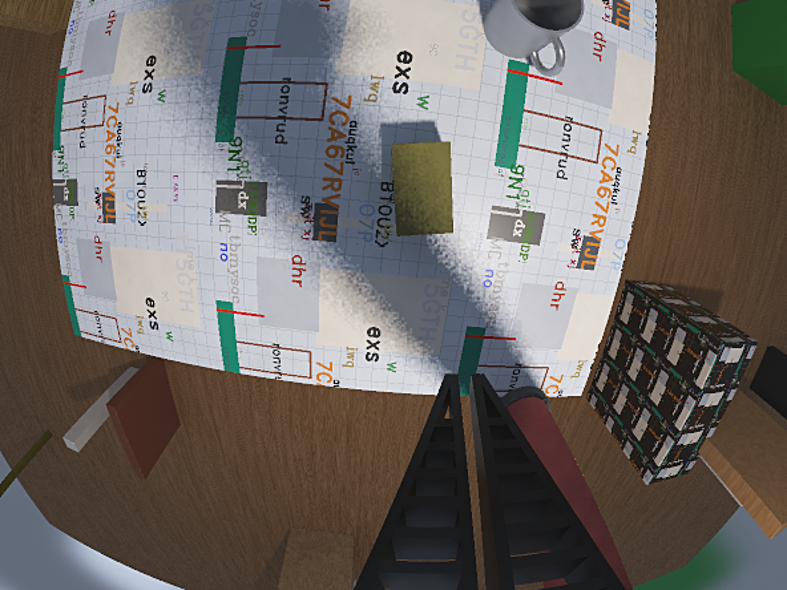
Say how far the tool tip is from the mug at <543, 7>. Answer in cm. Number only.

43.8

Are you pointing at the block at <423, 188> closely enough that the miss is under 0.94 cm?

no

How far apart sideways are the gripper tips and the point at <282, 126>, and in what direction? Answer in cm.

18.5 to the left

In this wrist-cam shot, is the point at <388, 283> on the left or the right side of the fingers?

left

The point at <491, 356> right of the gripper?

yes

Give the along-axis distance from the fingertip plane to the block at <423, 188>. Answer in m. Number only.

0.282

